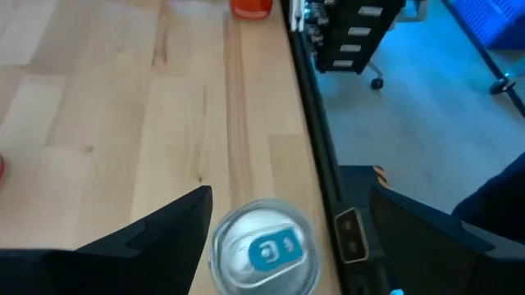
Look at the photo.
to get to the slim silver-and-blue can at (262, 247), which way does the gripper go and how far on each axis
Left: 1.1 cm / down: 2.9 cm / forward: 0.4 cm

